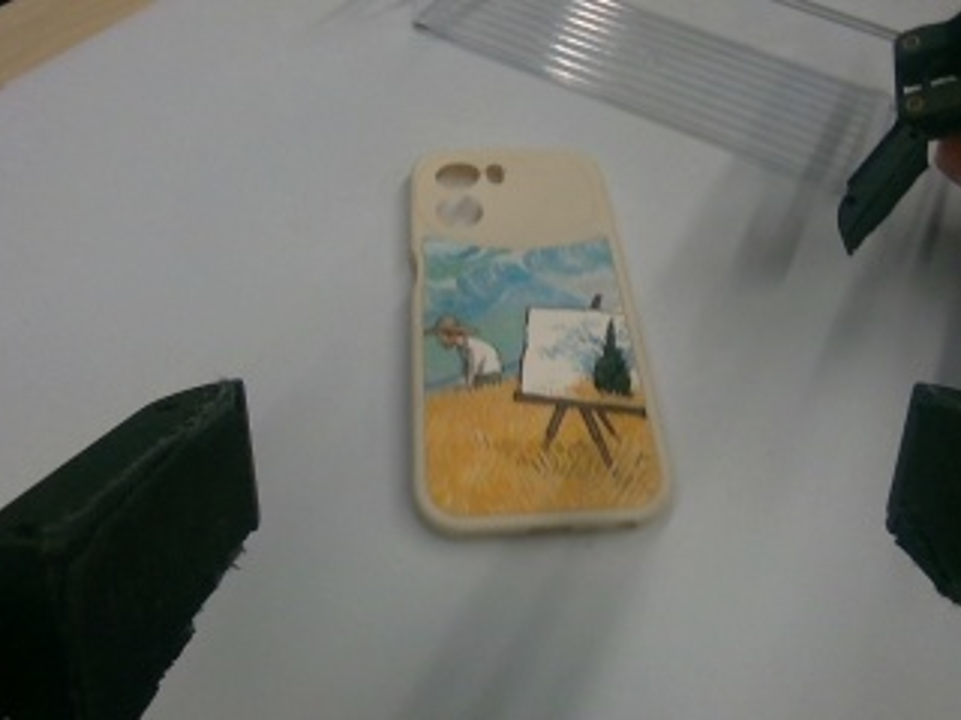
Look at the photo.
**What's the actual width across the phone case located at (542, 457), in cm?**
8.0 cm.

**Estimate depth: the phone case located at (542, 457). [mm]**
202 mm.

